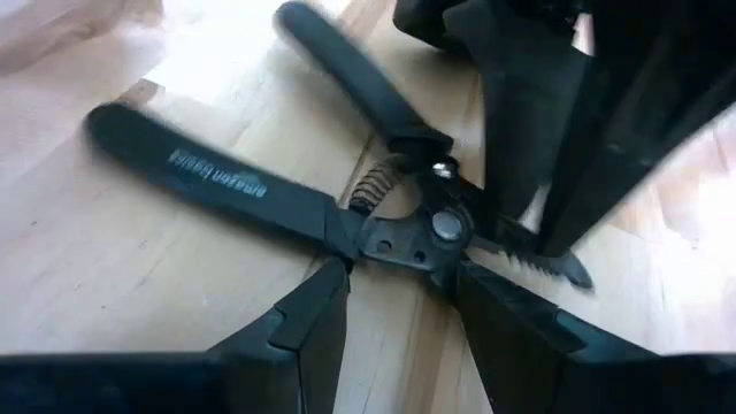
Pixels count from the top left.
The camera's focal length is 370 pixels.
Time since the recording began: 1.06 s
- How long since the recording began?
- It has been 1.06 s since the recording began.
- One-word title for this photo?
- Pliers
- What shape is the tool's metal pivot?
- The metal pivot is round.
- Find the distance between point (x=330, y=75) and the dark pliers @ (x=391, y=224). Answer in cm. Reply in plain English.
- I get 5.9 cm.
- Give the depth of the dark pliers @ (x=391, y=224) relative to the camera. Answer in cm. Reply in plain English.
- About 11.1 cm from the camera.
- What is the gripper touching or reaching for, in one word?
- Pliers
